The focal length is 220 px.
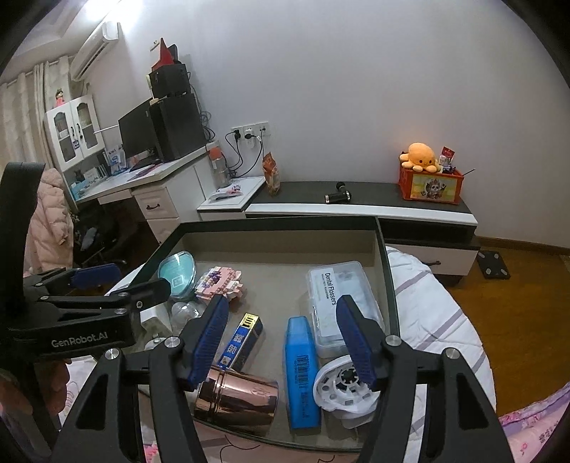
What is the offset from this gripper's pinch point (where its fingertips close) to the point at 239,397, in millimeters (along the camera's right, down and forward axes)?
(-28, 63, -14)

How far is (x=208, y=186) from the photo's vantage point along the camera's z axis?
126.2 cm

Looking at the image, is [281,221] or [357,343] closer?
[357,343]

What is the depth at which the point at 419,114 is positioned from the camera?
838 millimetres

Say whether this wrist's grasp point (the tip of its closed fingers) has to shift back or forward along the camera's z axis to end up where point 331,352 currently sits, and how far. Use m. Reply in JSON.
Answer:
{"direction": "forward", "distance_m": 0.029}

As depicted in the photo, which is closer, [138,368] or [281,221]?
[138,368]

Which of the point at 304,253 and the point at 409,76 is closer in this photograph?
the point at 304,253

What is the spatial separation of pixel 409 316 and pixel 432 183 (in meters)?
0.969

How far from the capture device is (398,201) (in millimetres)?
954

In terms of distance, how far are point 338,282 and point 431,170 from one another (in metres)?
0.965

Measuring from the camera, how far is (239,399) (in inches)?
4.51

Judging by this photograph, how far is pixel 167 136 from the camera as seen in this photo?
0.983 meters

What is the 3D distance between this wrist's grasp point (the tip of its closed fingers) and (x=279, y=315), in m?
0.101

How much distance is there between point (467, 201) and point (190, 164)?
5.567ft

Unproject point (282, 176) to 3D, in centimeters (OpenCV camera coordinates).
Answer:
(1.2, -41.9, 132.2)

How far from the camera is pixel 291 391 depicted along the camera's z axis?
5.62 inches

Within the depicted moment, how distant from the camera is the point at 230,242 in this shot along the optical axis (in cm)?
31.0

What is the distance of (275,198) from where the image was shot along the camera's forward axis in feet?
3.834

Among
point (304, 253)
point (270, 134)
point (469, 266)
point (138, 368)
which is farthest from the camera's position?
point (270, 134)

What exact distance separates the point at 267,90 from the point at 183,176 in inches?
26.16

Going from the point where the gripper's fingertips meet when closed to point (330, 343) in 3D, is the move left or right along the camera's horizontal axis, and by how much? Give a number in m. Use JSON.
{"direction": "right", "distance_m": 0.038}

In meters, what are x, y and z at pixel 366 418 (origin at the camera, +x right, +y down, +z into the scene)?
(0.058, 0.118, 0.105)

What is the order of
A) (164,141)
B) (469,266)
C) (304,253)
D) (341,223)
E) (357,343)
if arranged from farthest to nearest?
(164,141) → (469,266) → (304,253) → (341,223) → (357,343)

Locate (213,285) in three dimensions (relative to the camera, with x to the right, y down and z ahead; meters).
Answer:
(-0.075, 0.046, 0.235)

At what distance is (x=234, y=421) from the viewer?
0.105 metres

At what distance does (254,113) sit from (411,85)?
0.900 m

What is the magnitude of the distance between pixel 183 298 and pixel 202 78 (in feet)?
4.596
